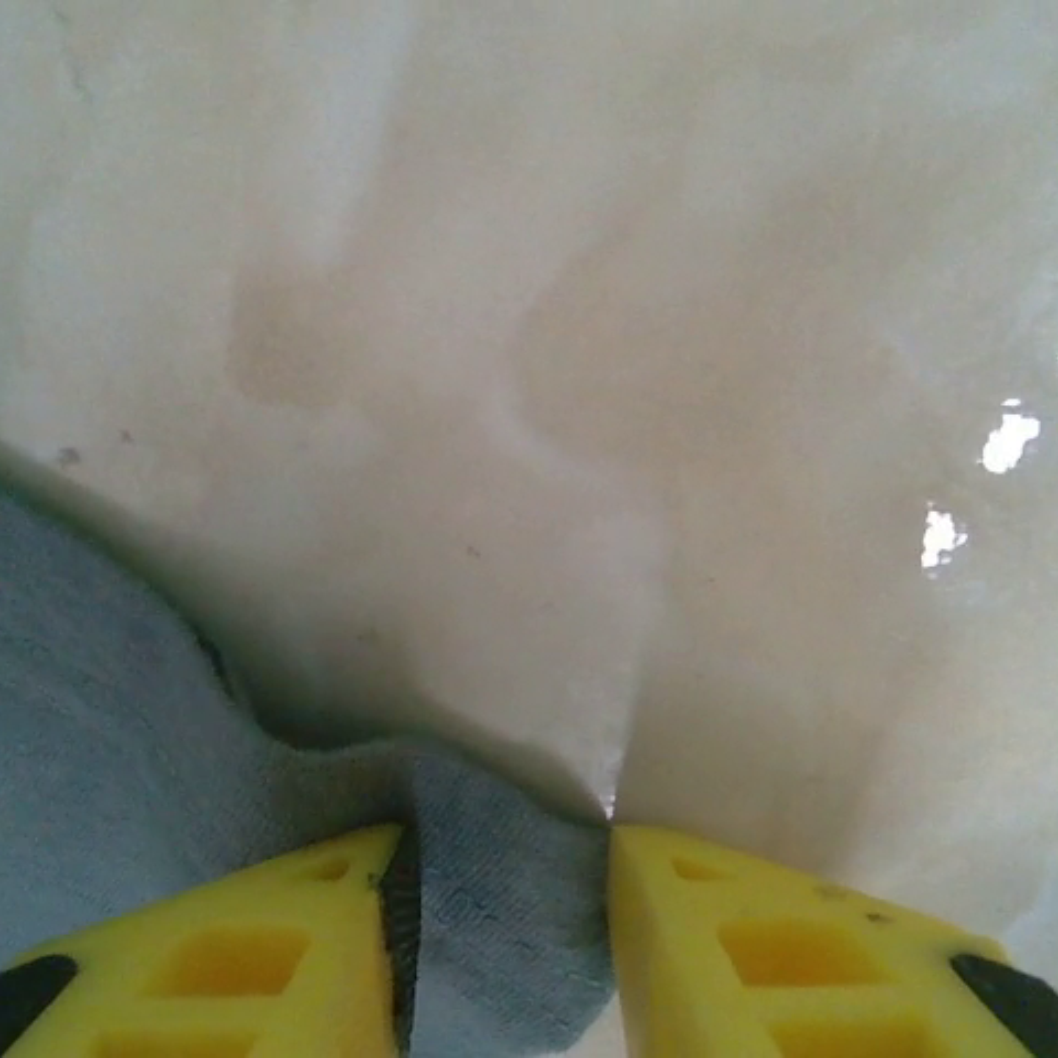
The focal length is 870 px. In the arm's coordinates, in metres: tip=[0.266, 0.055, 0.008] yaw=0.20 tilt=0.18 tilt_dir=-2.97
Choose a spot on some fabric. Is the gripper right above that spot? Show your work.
Fabric: pixel (31, 759)
Going straight down, the gripper lands at: (515, 866)
Error right in the image ≈ -0.053 m
Error up in the image ≈ 0.010 m
Image right, in the arm's axes = (cos(yaw), sin(yaw)) = (cos(0.20), sin(0.20)) = (0.980, 0.199)
Image up, in the arm's axes = (-sin(yaw), cos(yaw)) = (-0.199, 0.980)
Move = error right × image right + error up × image up = -0.053 × (0.980, 0.199) + 0.010 × (-0.199, 0.980) = (-0.054, -0.001) m
New position = tip + move = (0.266, 0.055) + (-0.054, -0.001) = (0.212, 0.054) m
Distance to move = √((-0.054)² + (-0.001)²) = 0.054 m
Lined up (within 0.02 m)? 0.054 ≥ 0.02, so no
